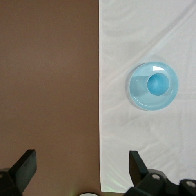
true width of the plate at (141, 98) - 188 millimeters
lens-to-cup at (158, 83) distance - 595 millimeters
